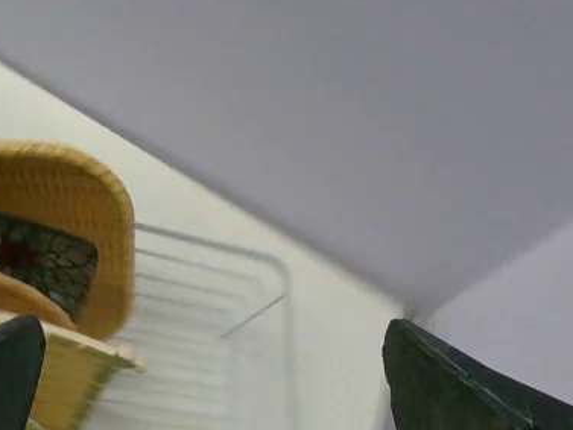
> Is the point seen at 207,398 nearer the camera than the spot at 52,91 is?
Yes.
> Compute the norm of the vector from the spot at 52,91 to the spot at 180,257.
Around 9.6 inches, point to point.
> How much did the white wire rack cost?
The photo doesn't show what the rack cost, so I can't tell.
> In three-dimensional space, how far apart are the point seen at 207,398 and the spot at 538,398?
Straight line: 19.6 inches.
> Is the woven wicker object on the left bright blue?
No, the woven wicker object is a tan or golden-brown colour.
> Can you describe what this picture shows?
It is a tilted view of a woven tan wicker object and a yellowish item beside a white wire rack, against pale walls, with dark gripper fingers at the bottom edges.
